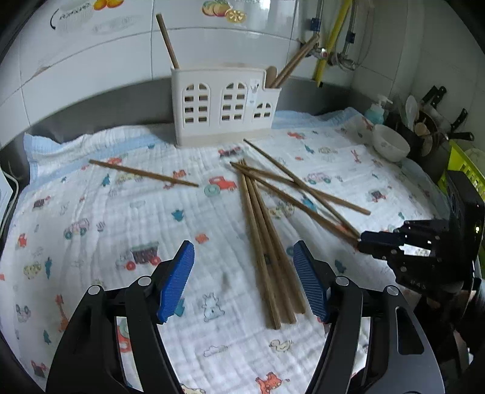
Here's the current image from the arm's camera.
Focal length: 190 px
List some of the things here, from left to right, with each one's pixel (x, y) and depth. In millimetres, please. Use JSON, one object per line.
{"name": "white plastic utensil holder", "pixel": [212, 105], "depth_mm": 271}
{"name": "soap pump bottle", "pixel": [375, 114], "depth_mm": 428}
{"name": "white bowl", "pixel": [388, 142], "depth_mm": 418}

